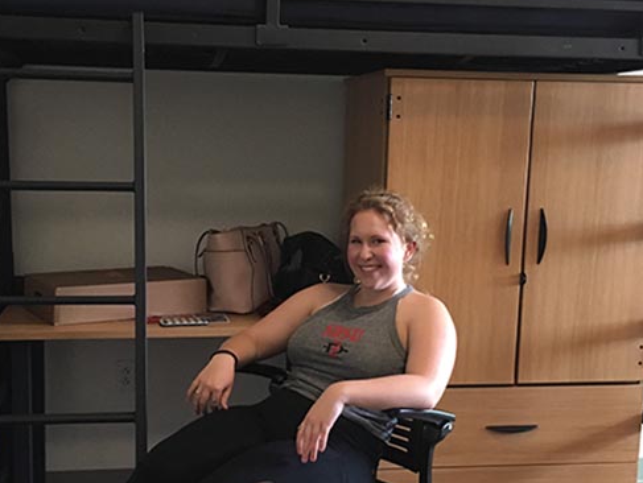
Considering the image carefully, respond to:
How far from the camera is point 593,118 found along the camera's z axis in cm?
291

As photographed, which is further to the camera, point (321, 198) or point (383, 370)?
point (321, 198)

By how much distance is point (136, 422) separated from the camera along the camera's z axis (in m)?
2.28

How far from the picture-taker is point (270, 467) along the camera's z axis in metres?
2.07

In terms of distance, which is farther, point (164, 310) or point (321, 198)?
point (321, 198)

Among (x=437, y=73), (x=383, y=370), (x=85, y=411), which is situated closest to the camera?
(x=383, y=370)

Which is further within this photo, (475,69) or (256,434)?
(475,69)

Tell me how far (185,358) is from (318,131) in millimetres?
970

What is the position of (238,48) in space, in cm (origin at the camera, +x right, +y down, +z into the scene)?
(-21, -49, 239)

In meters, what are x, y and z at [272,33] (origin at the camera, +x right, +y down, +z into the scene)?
(-0.12, -0.52, 2.36)

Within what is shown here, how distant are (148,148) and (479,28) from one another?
1328 mm

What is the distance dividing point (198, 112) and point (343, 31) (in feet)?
3.38

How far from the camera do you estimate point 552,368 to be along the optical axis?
2.98 metres

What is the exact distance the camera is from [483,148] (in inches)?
113

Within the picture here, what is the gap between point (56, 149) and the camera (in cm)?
324

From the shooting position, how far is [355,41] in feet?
7.97

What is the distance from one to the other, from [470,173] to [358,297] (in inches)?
24.6

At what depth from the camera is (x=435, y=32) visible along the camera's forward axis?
249 cm

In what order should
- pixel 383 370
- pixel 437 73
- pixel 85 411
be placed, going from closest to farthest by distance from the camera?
1. pixel 383 370
2. pixel 437 73
3. pixel 85 411

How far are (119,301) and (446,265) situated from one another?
41.9 inches

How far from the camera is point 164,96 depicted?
130 inches

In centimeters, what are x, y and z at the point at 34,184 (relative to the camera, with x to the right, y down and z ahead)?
(-70, -14, 228)

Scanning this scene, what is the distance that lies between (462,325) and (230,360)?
84 centimetres
